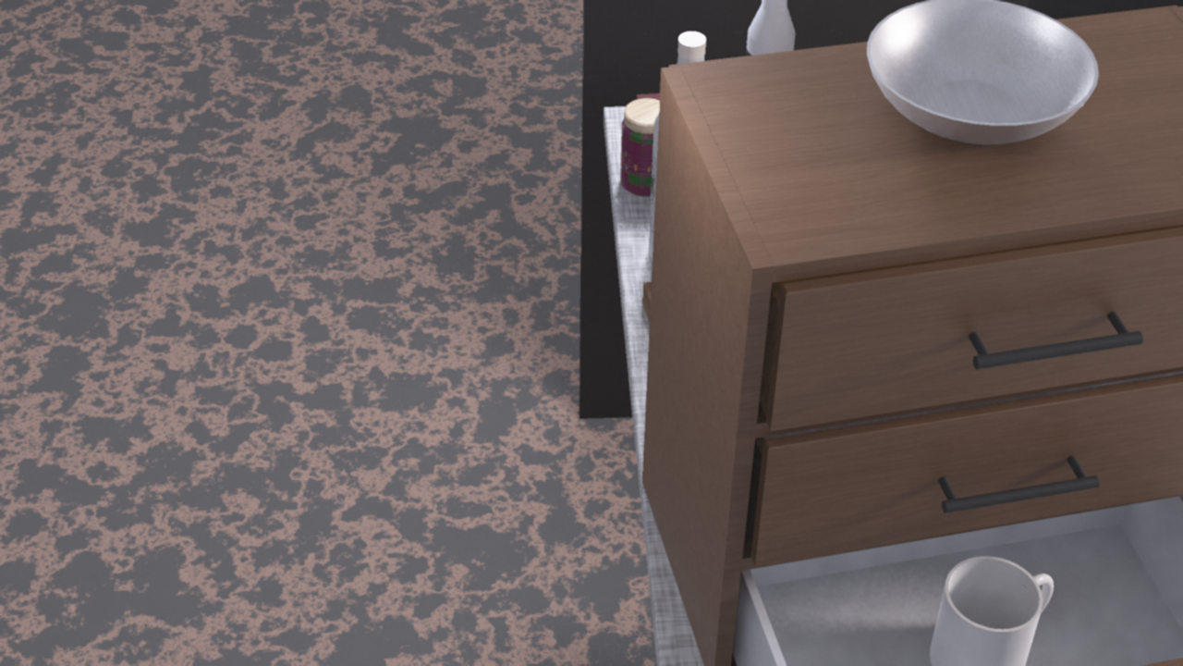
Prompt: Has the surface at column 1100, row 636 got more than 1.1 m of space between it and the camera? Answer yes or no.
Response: Yes

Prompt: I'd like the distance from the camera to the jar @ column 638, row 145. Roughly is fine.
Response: About 2.2 m

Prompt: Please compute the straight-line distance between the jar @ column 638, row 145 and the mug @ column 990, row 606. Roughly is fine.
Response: About 0.8 m

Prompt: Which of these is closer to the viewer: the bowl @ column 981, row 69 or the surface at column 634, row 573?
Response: The bowl @ column 981, row 69

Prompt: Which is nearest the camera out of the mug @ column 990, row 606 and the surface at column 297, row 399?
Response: The mug @ column 990, row 606

